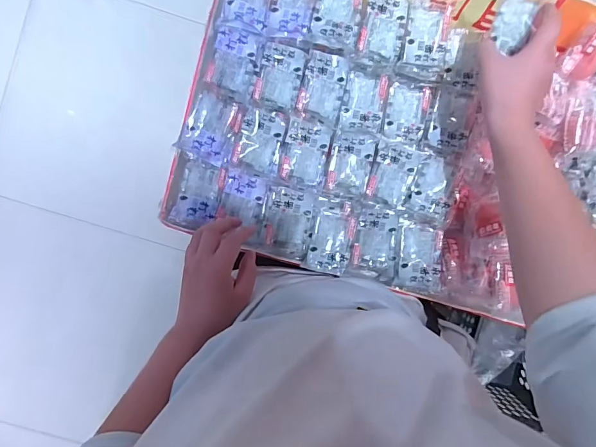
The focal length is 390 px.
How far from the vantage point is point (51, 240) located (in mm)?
1793

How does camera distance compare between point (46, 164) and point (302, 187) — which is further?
point (46, 164)

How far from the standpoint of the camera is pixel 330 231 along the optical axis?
0.570m

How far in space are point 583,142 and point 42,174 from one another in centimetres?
186.0

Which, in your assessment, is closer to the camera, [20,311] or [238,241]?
[238,241]

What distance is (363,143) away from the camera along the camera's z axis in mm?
568

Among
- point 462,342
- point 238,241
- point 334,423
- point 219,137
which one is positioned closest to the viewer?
point 334,423

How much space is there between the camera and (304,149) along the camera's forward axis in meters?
0.572

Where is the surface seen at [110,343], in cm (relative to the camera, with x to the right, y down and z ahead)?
(-94.4, 60.6, 203.7)

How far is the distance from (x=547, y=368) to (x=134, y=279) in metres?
2.061

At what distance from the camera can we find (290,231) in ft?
1.883

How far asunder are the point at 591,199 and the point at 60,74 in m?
1.856

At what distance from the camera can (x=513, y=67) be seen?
15.89 inches

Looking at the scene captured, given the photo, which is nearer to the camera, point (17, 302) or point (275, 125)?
point (275, 125)

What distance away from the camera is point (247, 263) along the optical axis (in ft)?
1.610

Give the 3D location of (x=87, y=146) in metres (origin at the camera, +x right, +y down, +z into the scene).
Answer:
(-0.929, -0.339, 1.784)

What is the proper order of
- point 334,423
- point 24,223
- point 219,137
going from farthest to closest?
1. point 24,223
2. point 219,137
3. point 334,423

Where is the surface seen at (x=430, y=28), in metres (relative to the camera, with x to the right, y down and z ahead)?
(0.186, -0.273, 0.537)

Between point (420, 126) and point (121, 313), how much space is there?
195.1 cm

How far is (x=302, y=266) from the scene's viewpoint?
1.880 ft

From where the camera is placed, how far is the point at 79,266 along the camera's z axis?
1915 millimetres

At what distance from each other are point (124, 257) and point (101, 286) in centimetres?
17.2

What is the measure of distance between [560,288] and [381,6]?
1.413 feet
